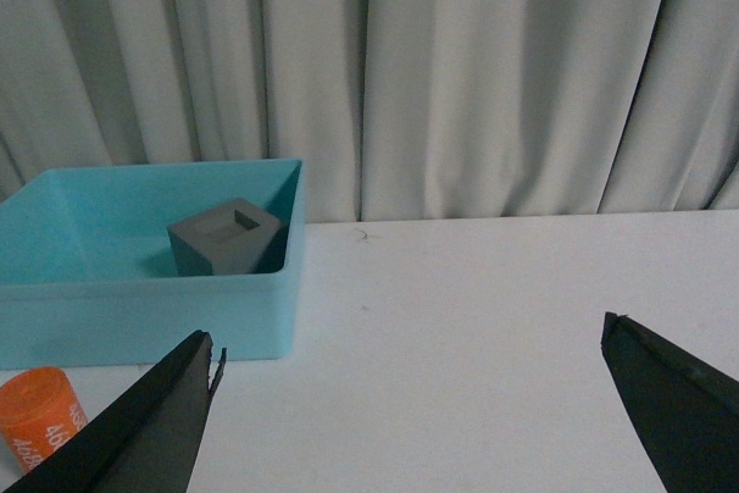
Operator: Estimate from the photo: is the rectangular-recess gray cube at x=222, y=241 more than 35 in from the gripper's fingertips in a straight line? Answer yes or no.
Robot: No.
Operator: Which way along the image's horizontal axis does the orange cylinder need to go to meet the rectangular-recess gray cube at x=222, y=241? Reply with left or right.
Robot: Right.
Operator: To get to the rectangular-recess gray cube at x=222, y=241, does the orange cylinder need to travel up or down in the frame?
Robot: Up.
